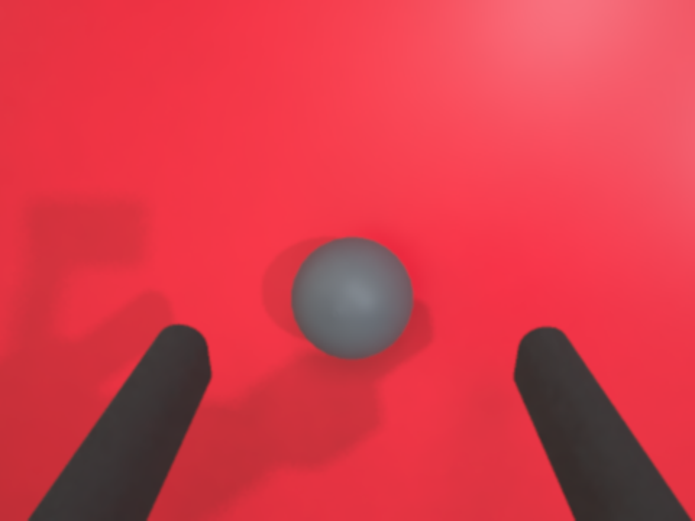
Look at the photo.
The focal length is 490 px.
Please report the distance between the lens and the ball near column 352, row 298. Answer in m. Round it.
0.14
Report the depth value at pixel column 303, row 372. Answer in m. Round it.
0.19
Compare the depth of pixel column 506, row 322 and pixel column 65, row 394; which is closer to the camera?
pixel column 506, row 322
